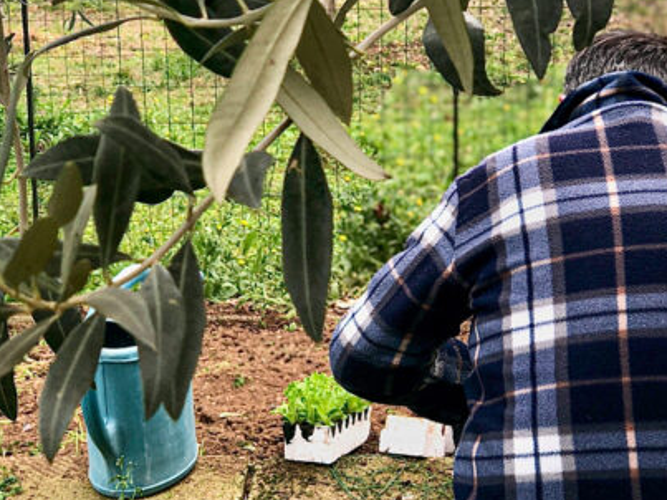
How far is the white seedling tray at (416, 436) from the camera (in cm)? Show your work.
Opposite edges: (379, 434), (454, 444)
Physical size ~ 20.4 cm
Size in pixels = sqrt((454 - 379)**2 + (444 - 434)**2) = 76 px
Focal length ~ 1200 px
Depth = focal length * physical size / size in pixels = 1200 * 20.4 / 76 = 322.1 cm
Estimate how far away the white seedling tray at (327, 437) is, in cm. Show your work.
Opposite edges: (283, 452), (371, 432)
Physical size ~ 23.9 cm
Size in pixels = sqrt((371 - 283)**2 + (452 - 432)**2) = 90 px
Depth = focal length * physical size / size in pixels = 1200 * 23.9 / 90 = 318.7 cm
